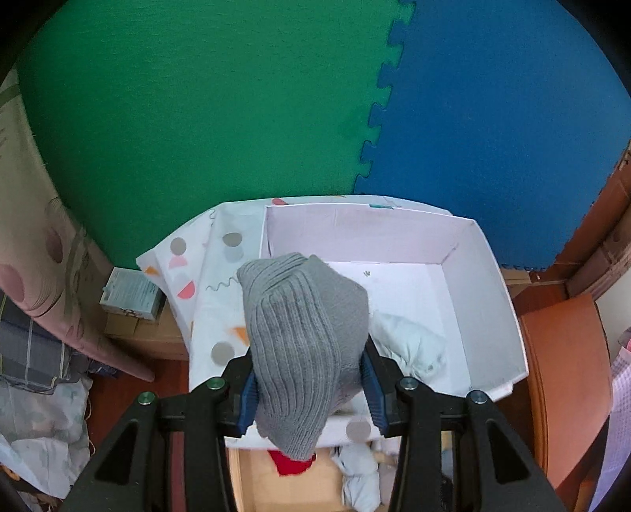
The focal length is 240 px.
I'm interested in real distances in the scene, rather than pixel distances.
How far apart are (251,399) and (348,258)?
0.30 m

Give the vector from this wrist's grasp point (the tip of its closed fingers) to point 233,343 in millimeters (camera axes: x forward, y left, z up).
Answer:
(168, 104, -61)

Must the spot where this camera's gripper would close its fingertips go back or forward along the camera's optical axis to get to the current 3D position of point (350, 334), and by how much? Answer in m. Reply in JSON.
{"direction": "back", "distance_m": 0.035}

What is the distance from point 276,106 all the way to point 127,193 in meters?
0.36

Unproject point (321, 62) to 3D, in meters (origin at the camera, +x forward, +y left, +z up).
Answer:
(0.248, -0.012, 0.294)

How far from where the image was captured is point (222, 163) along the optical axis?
0.38m

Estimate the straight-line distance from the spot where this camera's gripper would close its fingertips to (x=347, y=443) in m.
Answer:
0.21

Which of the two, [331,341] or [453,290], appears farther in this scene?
[453,290]

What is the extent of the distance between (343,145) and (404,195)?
175 mm

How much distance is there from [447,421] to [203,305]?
0.33 meters

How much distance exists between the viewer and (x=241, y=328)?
311 millimetres

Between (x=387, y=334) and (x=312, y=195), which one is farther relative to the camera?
(x=312, y=195)

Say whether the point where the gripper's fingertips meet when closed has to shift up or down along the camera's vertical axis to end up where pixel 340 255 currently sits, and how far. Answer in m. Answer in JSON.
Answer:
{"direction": "up", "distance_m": 0.057}

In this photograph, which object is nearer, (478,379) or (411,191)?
(478,379)

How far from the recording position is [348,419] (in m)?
0.26

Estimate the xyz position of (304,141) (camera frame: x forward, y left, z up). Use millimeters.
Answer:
(364, 14, 215)

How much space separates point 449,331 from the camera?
1.040 ft

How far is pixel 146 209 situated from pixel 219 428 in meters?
0.53

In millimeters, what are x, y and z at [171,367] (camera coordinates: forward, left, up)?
(682, 482, -330)

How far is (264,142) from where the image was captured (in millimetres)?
358

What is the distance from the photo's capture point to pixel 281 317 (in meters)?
0.09

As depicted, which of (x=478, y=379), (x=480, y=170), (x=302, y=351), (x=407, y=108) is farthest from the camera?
(x=480, y=170)

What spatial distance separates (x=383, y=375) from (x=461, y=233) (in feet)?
1.06

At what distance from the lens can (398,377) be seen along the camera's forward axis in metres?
0.08

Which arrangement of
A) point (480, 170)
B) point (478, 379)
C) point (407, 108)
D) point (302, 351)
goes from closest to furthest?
point (302, 351) < point (478, 379) < point (407, 108) < point (480, 170)

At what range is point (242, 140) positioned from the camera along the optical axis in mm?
350

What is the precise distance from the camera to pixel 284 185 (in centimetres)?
43.6
